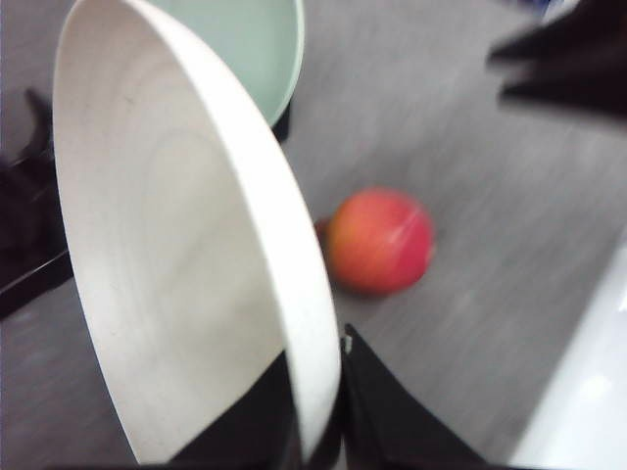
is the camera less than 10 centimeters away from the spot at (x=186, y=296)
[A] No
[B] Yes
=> [A] No
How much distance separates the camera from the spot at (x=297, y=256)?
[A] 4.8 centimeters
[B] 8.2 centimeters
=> [B] 8.2 centimeters
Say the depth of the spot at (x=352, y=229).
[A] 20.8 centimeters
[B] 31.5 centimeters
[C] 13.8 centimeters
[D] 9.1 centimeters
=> [B] 31.5 centimeters
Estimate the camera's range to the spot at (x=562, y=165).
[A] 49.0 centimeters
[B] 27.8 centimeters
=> [A] 49.0 centimeters
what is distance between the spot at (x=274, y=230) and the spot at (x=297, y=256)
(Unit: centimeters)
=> 0.7 centimeters
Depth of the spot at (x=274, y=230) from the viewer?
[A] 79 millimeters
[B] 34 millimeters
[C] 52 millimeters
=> [A] 79 millimeters
